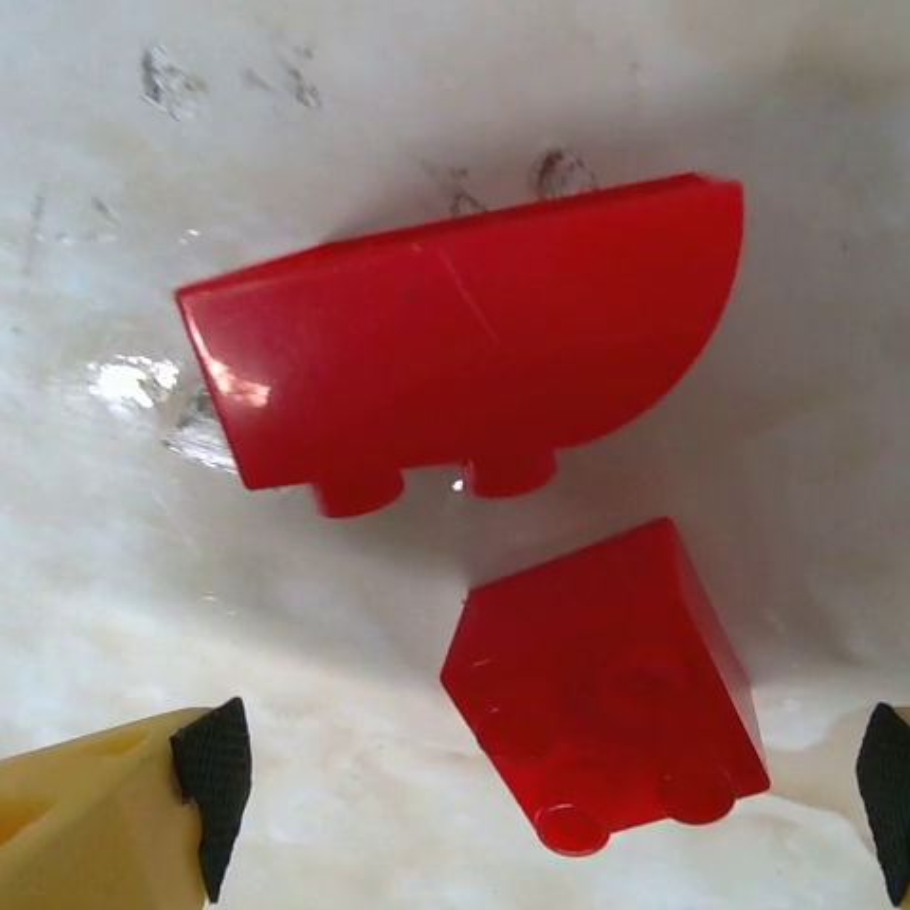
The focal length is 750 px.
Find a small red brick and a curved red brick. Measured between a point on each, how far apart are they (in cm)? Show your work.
Small red brick: pixel (603, 683), depth ~ 8.6 cm
Curved red brick: pixel (461, 380), depth ~ 6.2 cm
Offset across the image ~ 3.5 cm
Depth offset = 8.6 - 6.2 = 2.4 cm
Distance = sqrt(offset across the image**2 + depth offset**2) = sqrt(3.5**2 + 2.4**2) = 4.2 cm
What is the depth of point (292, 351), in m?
0.063
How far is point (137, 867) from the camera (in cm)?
7.1
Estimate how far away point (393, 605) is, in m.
0.109
